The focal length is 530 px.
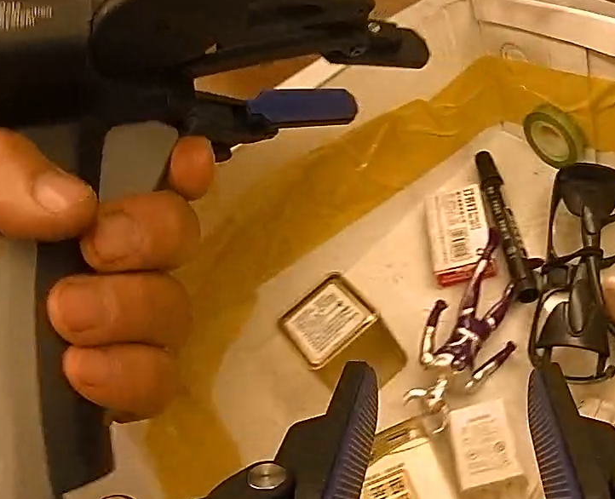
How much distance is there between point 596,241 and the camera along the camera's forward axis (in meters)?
0.247

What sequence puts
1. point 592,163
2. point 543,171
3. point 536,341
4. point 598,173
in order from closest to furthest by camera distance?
point 536,341 < point 598,173 < point 592,163 < point 543,171

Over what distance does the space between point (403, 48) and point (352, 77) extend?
97mm

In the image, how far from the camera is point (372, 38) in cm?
18.2

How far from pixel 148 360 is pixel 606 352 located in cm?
20.0

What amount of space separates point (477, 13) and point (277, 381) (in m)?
0.267

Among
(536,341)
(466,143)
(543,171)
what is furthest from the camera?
(466,143)

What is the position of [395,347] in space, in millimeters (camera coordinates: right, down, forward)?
(46, 53, 276)

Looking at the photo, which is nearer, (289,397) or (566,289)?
(566,289)

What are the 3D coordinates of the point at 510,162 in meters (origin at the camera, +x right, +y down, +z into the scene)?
(0.143, -0.063, 0.350)

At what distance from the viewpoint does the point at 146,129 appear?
0.508 ft

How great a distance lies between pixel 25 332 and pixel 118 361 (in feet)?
0.089

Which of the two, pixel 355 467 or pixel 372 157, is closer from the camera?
pixel 355 467

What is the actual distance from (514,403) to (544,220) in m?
0.125

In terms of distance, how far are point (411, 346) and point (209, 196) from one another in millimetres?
141

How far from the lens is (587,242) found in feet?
0.820

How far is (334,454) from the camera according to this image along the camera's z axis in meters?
0.087

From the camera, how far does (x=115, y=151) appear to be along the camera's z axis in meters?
0.149

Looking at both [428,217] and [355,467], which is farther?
[428,217]

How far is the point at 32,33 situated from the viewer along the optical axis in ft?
0.366

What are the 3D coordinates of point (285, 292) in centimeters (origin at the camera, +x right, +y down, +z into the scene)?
(-1.4, 2.7, 33.8)

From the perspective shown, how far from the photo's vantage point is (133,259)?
0.455 ft

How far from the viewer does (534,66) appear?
293 millimetres
